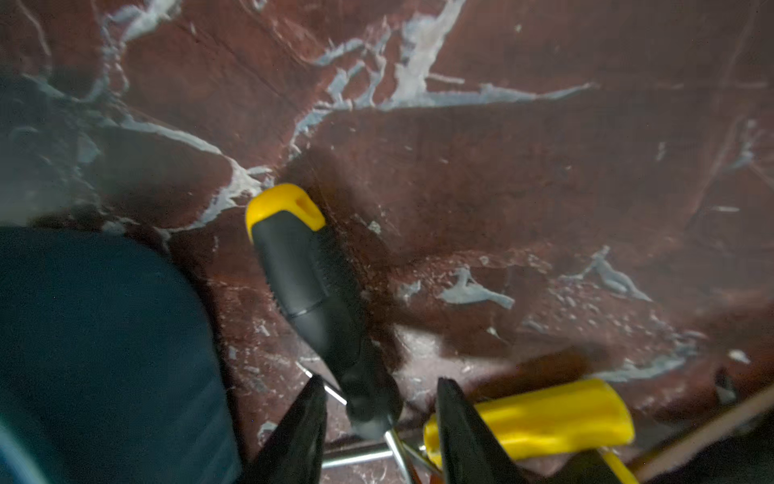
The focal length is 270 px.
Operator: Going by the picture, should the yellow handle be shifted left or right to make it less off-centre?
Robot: Left
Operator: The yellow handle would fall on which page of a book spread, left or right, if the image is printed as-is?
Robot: Right
